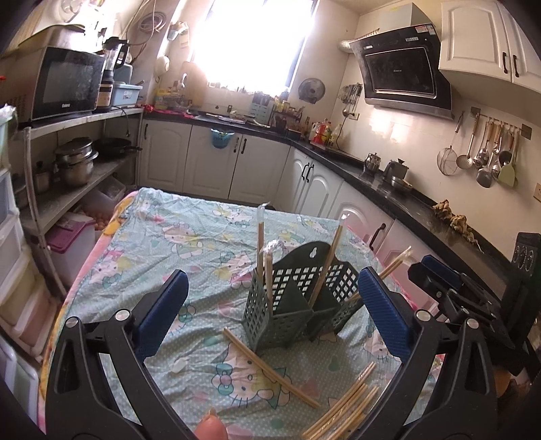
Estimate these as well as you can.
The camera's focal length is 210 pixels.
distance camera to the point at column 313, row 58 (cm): 179
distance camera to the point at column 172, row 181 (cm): 161
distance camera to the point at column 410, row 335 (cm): 6
